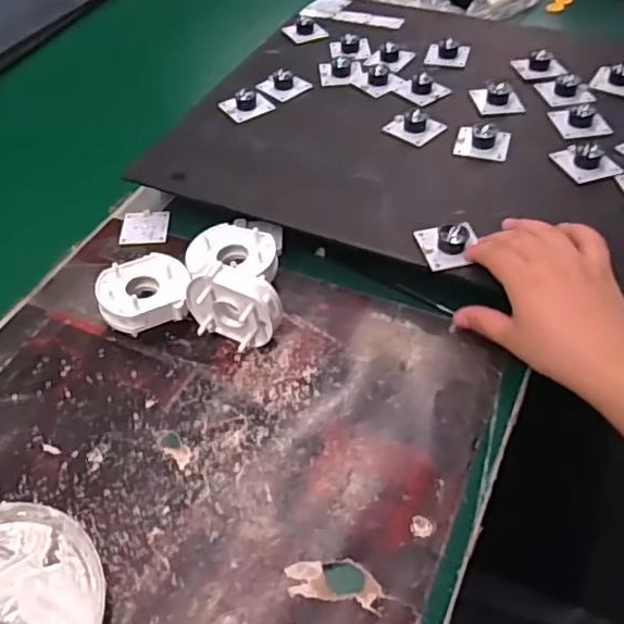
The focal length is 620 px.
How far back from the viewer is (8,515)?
37.3 cm

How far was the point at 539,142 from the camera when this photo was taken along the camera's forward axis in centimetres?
56.6

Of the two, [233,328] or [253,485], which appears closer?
[253,485]

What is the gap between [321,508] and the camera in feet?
1.25

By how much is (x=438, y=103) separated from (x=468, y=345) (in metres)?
0.27

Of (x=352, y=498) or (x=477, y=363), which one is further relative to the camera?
(x=477, y=363)

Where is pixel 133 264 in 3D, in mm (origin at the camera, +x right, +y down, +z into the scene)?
(-141, -37, 473)

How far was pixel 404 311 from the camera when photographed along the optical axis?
1.589ft

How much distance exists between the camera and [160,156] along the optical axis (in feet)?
1.85

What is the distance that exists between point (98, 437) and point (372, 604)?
0.683 ft

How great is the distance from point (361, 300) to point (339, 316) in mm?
25

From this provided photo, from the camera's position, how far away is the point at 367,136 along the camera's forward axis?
0.58 metres

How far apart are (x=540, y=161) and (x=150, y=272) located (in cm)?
34.8

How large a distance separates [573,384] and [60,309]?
385 millimetres

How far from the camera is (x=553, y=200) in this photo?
520 millimetres

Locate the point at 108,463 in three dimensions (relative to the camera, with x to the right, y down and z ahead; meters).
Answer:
(-0.137, 0.101, 0.401)

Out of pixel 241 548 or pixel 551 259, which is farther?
pixel 551 259

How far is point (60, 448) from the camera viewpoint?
1.339 feet

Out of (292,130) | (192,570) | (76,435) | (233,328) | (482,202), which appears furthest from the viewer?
(292,130)

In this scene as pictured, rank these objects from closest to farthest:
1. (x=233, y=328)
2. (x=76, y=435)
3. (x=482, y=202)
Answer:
(x=76, y=435) < (x=233, y=328) < (x=482, y=202)

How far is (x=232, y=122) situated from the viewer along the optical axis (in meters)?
0.60

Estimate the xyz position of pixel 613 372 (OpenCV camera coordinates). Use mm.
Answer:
(180, 36, 385)

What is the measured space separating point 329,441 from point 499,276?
0.16 m
